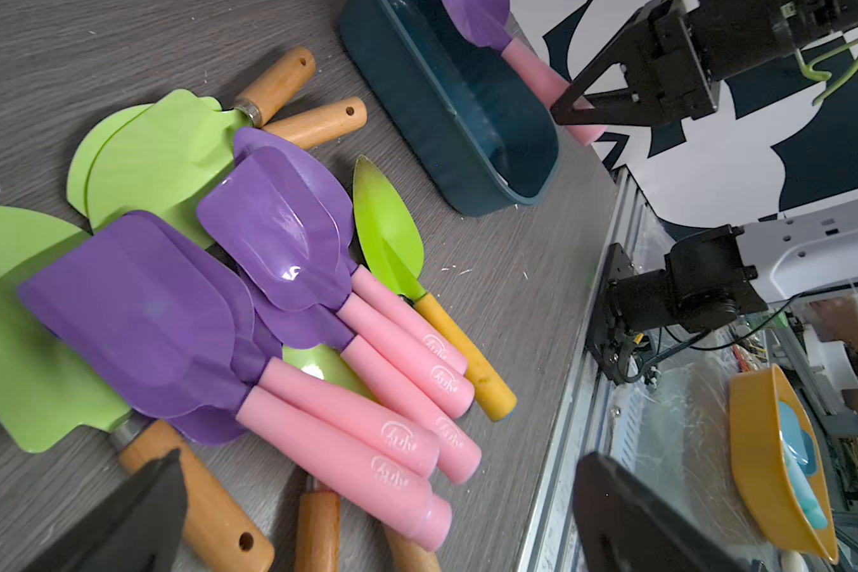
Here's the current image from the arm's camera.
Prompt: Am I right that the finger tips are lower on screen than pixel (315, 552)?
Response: No

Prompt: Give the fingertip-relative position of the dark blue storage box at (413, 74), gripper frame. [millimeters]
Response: Right: 33 millimetres, up: 49 millimetres, forward: 288 millimetres

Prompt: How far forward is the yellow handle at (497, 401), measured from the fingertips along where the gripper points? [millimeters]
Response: 160 millimetres

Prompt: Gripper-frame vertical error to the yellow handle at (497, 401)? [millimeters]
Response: Down: 143 millimetres

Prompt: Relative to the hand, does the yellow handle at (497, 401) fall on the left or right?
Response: Right

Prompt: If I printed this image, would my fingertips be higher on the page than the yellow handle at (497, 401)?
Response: No

